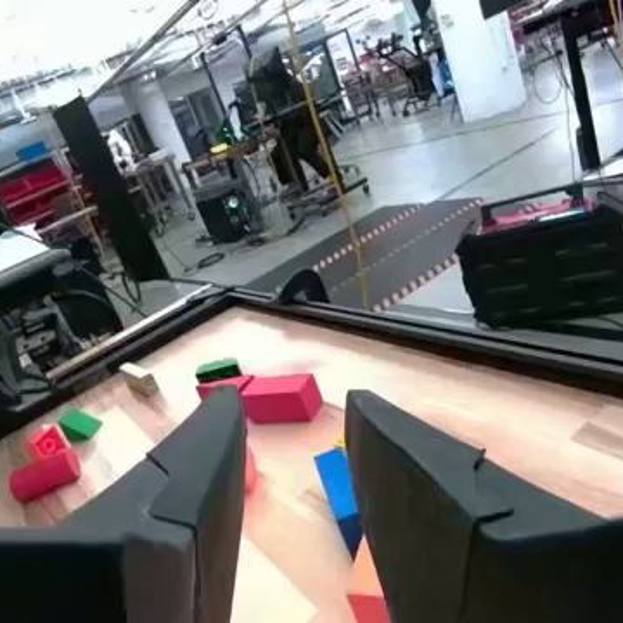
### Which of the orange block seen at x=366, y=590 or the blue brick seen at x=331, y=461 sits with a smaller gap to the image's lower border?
The orange block.

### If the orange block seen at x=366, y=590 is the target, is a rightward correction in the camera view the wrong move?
No.

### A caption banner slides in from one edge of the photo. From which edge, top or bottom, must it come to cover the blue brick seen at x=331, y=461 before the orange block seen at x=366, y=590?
Top.

